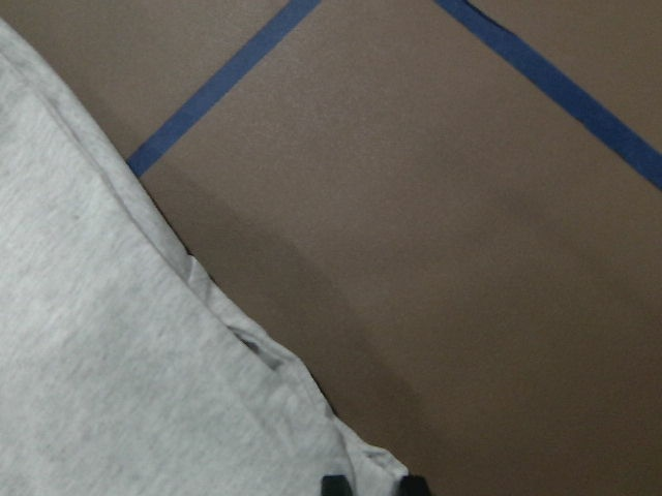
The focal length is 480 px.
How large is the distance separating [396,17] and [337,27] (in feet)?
0.078

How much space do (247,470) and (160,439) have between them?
35mm

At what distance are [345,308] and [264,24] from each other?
123 millimetres

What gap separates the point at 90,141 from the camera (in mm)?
198

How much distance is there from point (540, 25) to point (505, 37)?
13mm

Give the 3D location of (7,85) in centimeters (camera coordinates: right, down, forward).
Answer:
(-14.0, -7.0, 20.6)

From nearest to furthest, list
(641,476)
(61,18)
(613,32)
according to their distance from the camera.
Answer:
(641,476) → (613,32) → (61,18)

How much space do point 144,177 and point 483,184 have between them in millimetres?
135

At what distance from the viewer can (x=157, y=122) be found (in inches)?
7.92

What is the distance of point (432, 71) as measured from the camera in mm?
184

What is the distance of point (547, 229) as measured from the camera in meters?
0.168

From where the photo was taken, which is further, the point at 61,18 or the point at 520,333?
the point at 61,18

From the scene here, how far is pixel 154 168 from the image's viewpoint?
0.198 m

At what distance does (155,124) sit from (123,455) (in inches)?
5.15

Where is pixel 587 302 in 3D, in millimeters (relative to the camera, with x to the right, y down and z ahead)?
(86, 19, 162)

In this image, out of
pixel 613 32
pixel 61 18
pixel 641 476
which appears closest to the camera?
pixel 641 476

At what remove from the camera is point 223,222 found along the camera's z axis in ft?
0.621

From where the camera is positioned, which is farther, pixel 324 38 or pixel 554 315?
pixel 324 38

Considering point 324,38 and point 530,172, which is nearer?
point 530,172

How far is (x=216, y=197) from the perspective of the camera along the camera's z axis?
0.192m

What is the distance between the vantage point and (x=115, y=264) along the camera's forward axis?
185 mm

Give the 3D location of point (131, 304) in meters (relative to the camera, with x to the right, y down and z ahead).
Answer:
(-0.076, 0.022, 0.182)

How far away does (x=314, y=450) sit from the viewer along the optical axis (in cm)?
16.4
